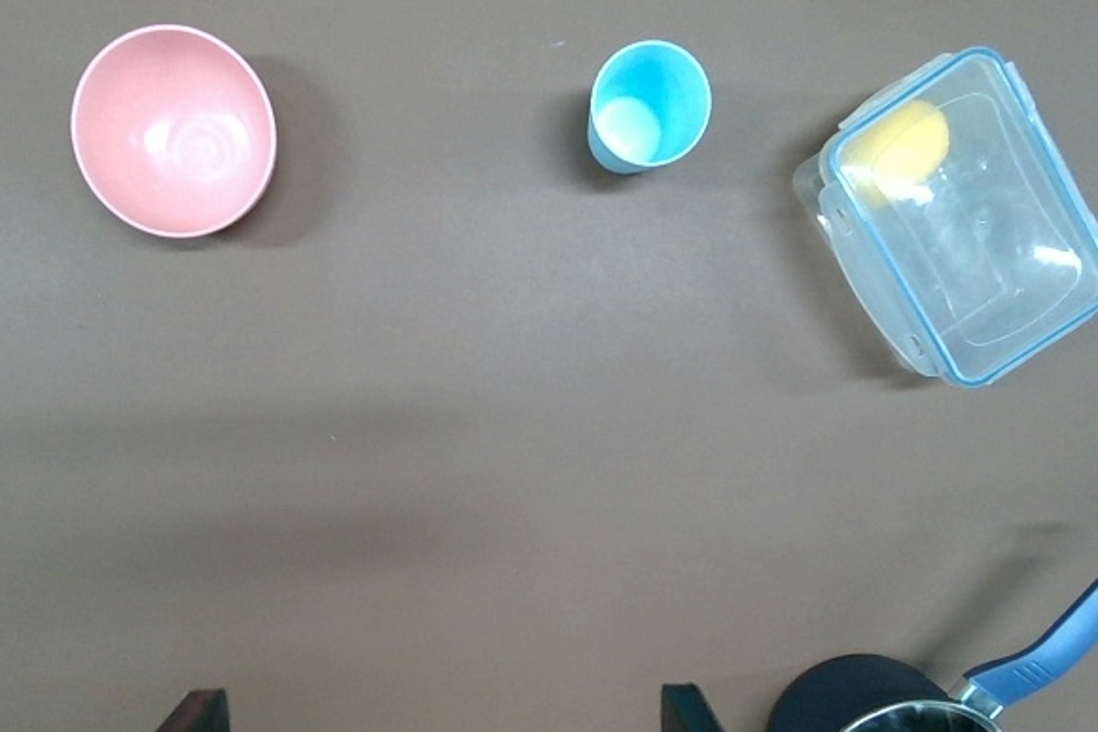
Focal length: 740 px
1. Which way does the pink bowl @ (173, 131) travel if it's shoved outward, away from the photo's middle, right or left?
left
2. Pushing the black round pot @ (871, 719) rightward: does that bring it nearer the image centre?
no
